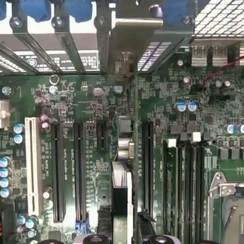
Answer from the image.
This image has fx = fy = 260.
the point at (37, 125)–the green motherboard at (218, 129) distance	6 inches
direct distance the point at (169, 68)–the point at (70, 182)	5 inches
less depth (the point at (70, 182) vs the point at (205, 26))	The point at (205, 26)
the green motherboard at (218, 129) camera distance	9 inches
